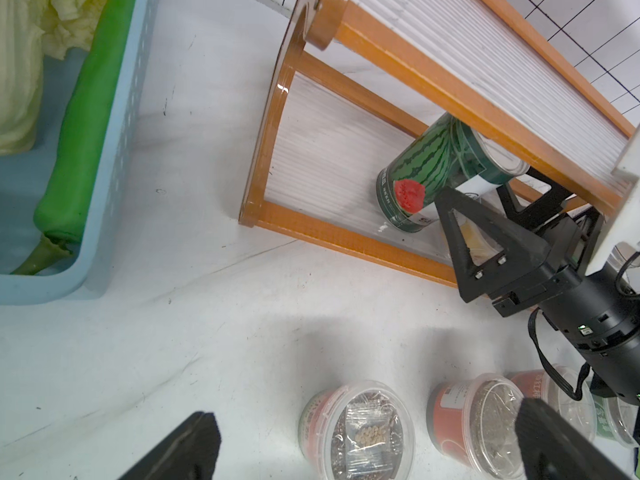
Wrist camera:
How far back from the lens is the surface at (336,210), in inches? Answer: The depth is 11.9 inches.
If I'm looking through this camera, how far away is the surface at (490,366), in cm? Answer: Roughly 33.3 centimeters from the viewpoint.
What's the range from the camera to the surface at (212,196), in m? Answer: Close to 0.252 meters.
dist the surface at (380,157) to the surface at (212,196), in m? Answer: Just about 0.196 meters.
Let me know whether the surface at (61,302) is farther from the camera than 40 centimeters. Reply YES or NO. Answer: NO
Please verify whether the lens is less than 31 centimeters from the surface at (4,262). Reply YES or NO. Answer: YES
